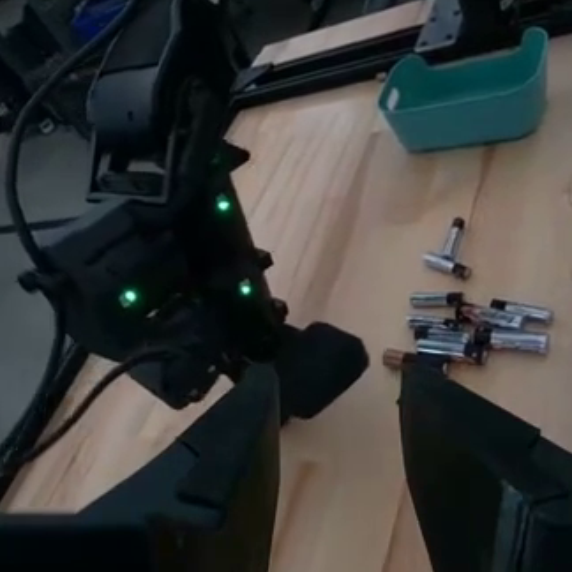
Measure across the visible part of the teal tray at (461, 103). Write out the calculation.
Actual size ~ 14.3 cm
Edge pixels: (384, 114), (544, 78)
Size in pixels = sqrt((544 - 384)**2 + (114 - 78)**2) = 164 px
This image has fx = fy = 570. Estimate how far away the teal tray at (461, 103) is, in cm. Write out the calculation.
Depth = focal length * actual size / size in pixels = 570 * 14.3 / 164 = 49.7 cm
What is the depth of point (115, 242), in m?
0.298
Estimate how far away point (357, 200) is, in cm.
59.1
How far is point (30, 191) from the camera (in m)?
3.413
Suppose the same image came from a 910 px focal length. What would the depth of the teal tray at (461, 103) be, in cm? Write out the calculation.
Depth = focal length * actual size / size in pixels = 910 * 14.3 / 164 = 79.3 cm
